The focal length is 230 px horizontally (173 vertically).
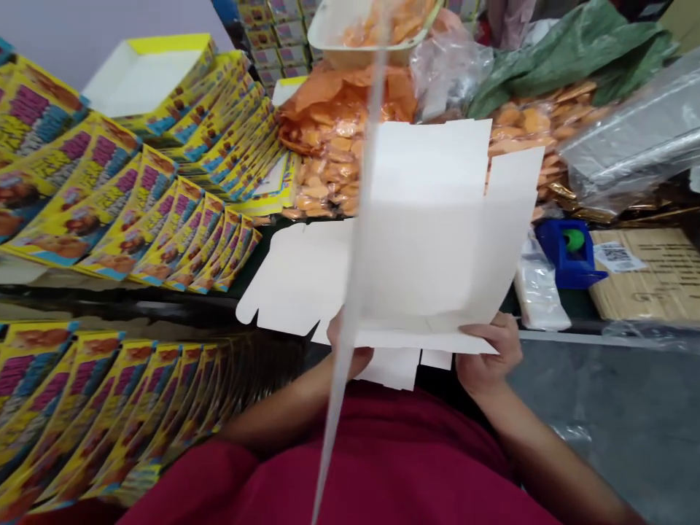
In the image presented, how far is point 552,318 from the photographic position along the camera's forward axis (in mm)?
362

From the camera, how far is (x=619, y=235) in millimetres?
420

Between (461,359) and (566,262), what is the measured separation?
0.990 feet

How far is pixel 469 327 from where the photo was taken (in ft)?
0.778

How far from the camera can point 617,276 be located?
1.257 feet

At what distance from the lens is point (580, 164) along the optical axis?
41.1 cm

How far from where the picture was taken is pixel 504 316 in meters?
0.249

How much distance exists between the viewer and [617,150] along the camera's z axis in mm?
368

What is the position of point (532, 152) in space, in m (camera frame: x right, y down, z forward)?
(0.169, -0.135, 0.208)

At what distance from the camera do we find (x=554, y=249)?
405 mm

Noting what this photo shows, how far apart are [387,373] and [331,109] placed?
0.739 m

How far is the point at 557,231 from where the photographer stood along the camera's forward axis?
1.348 ft

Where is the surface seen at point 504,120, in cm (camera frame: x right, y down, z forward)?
(32.4, -39.5, 47.4)

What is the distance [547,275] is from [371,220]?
336 millimetres

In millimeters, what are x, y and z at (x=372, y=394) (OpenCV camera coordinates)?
(36, 274, 368)
